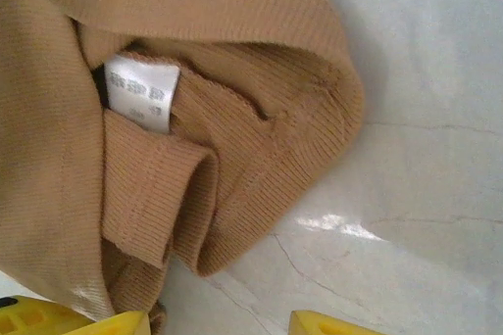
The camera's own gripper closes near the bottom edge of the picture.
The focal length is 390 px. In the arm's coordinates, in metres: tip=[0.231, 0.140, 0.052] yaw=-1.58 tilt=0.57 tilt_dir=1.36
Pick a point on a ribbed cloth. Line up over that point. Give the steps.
Ribbed cloth: at (30, 170)
Spot straight below the gripper: (288, 252)
Offset right in the image ≈ -0.085 m
Offset up in the image ≈ 0.024 m
Image right, in the arm's axes = (cos(yaw), sin(yaw)) = (cos(-1.58), sin(-1.58)) = (-0.009, -1.000)
Image up, in the arm's axes = (-sin(yaw), cos(yaw)) = (1.000, -0.009)
Move = offset right × image right + offset up × image up = -0.085 × (-0.009, -1.000) + 0.024 × (1.000, -0.009) = (0.025, 0.085) m
Goal = tip + move = (0.231, 0.140) + (0.025, 0.085) = (0.256, 0.225) m
Distance to move = √(0.025² + 0.085²) = 0.089 m
Lined up to begin with (within 0.02 m)? 0.089 ≥ 0.02, so no
